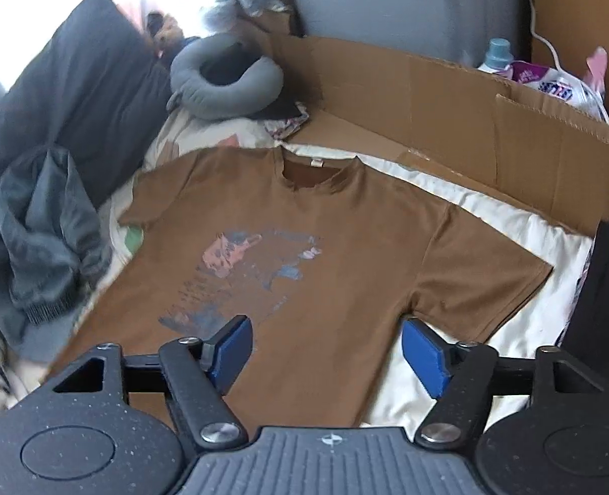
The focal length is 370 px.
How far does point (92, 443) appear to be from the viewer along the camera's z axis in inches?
1.94

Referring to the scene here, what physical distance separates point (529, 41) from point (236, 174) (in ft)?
2.45

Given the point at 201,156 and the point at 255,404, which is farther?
the point at 201,156

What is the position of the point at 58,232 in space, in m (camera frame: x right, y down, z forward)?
(-0.554, -0.029, 0.707)

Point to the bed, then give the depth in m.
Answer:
(505, 216), 0.565 m

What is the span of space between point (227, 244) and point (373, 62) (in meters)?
0.47

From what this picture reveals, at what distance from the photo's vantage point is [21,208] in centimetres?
69.7

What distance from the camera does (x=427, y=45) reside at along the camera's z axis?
24.01 inches

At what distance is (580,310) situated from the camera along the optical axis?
34.8 centimetres

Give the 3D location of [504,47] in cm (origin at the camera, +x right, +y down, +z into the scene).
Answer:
(35.2, -35.7, 52.8)

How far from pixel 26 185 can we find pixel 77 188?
15.3 cm

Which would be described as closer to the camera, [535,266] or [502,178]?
[535,266]

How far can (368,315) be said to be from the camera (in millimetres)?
530

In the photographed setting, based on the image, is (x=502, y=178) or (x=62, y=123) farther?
(x=62, y=123)

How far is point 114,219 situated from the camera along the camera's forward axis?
2.733 feet

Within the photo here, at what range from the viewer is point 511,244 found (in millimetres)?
529

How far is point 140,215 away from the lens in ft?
2.62

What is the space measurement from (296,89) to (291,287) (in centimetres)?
60.6
